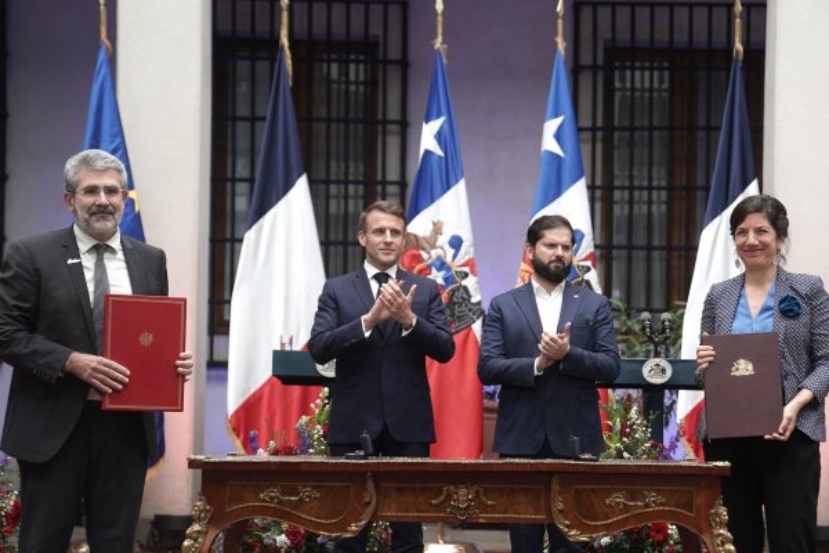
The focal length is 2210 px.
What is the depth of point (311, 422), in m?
11.185
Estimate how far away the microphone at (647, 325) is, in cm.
1048.3
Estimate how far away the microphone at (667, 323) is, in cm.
1048.9
